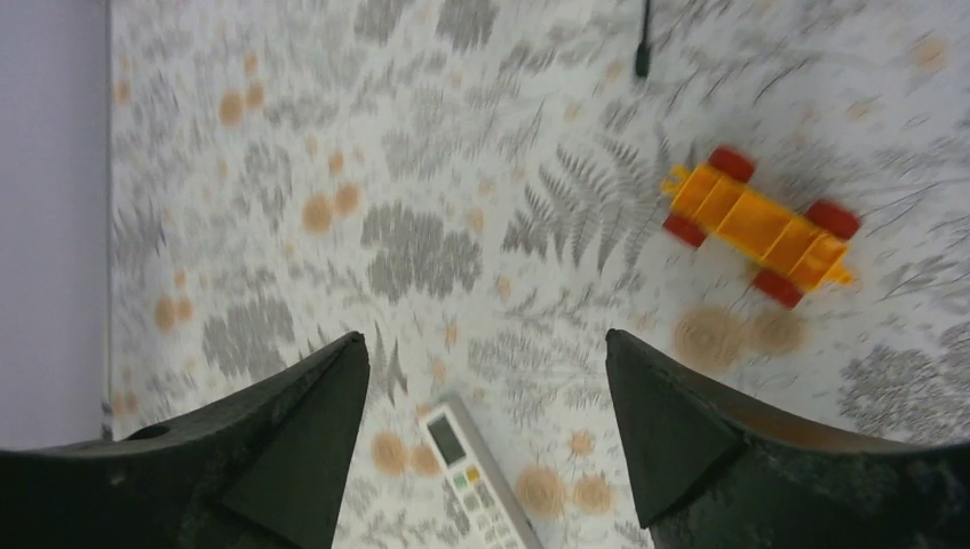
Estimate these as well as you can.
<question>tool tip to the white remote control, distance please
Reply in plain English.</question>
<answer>Looks like 284 millimeters.</answer>
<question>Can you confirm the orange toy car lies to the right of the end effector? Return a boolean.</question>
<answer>True</answer>
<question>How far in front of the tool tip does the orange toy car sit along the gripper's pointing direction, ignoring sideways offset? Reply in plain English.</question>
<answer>Looks like 115 millimeters.</answer>
